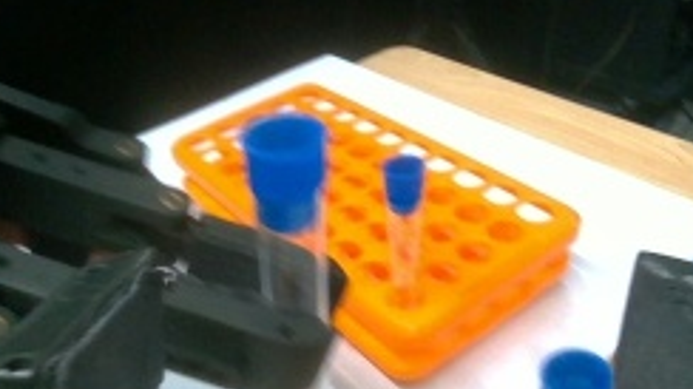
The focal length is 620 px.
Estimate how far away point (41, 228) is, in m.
0.158
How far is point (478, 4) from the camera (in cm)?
160.6
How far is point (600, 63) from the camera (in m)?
1.492
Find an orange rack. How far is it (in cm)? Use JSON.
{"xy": [498, 231], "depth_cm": 31.4}
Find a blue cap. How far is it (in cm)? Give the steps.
Position in the image: (285, 137)
Edges: (284, 114), (284, 231)
Span in pixels = 231 − 114 = 117 px
True span ≈ 2.1 cm
Depth = focal length × true span ÷ span in pixels = 620 × 2.1 ÷ 117 = 11.1 cm
